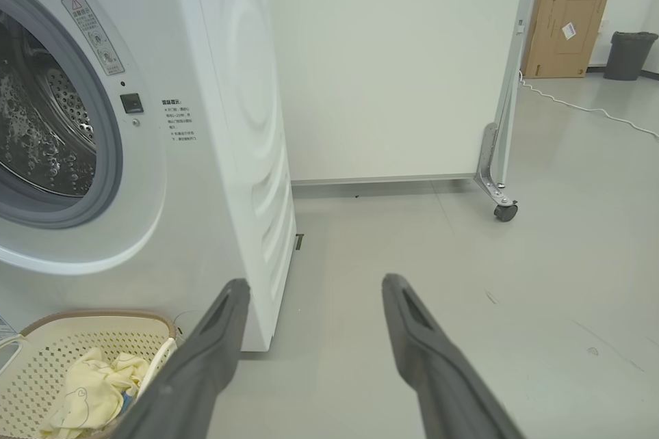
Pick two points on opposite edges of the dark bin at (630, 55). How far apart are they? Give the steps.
Physical span ≈ 23.9 cm
Edge pixels: (611, 51), (645, 59)
Span in the image = √((645 - 611)² + (59 - 51)²) = 35 px
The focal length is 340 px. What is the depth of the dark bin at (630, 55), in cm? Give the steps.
Distance from the camera = focal length · physical span / span in the image = 340 · 23.9 / 35 = 232.2 cm
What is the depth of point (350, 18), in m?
0.86
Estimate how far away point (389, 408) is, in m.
0.56
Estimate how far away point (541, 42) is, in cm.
240.7
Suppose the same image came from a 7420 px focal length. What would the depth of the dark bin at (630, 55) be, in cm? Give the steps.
Distance from the camera = focal length · physical span / span in the image = 7420 · 23.9 / 35 = 5066.8 cm
